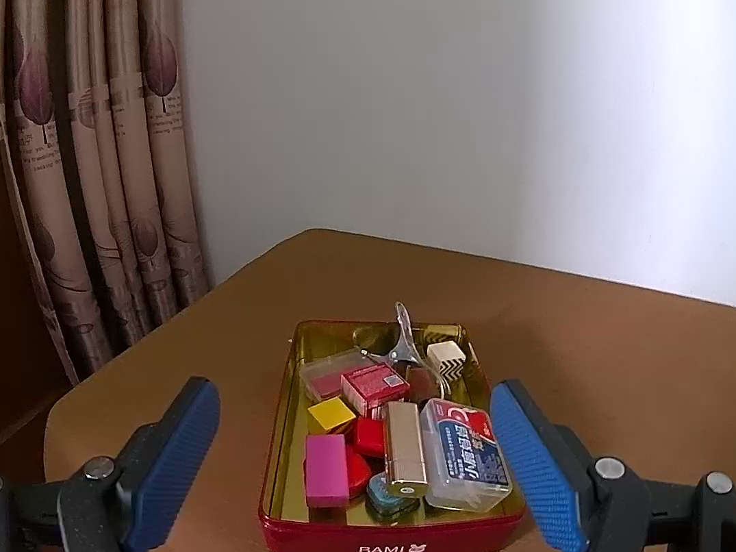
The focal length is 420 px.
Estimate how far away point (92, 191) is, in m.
0.736
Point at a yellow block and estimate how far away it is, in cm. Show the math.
Position in the image: (328, 417)
Opposite edges: (308, 424), (351, 410)
Size in pixels = sqrt((351 - 308)^2 + (424 - 410)^2) = 45 px
Real size: about 3.9 cm
Distance from the camera = focal length * real size / size in pixels = 420 * 3.9 / 45 = 36.4 cm
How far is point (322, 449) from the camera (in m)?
0.307
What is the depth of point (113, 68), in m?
0.684
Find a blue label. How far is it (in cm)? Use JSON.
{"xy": [472, 457], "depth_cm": 28.9}
